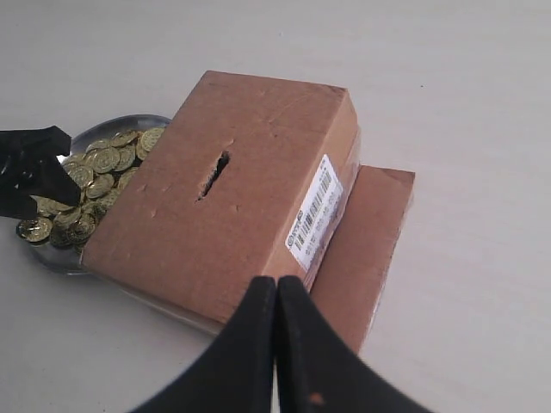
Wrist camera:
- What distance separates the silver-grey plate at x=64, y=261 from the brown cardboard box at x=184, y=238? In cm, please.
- About 21.0 cm apart.
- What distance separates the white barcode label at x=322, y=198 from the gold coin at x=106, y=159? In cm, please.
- About 29.0 cm apart.
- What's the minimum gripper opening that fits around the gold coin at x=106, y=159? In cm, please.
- That'd be about 3.3 cm.
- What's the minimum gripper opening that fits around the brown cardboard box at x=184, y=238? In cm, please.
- About 15.3 cm, judging by the image.
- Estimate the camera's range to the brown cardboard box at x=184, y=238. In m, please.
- I'd estimate 0.281 m.
